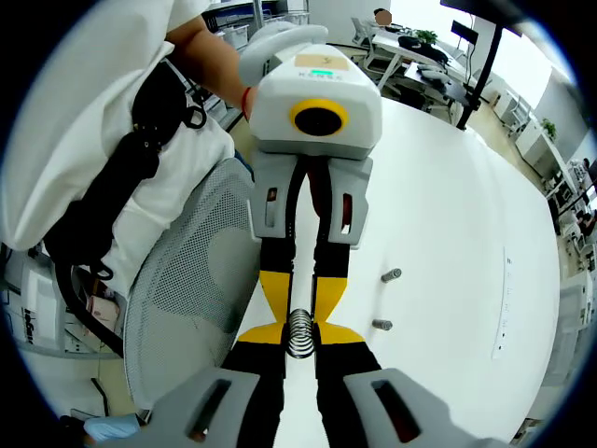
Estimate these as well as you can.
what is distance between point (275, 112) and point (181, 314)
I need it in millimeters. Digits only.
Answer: 306
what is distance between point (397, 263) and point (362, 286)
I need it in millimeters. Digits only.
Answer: 80
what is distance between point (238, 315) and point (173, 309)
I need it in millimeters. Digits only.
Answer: 136
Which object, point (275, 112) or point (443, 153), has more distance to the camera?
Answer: point (443, 153)
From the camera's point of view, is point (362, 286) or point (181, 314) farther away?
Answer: point (362, 286)
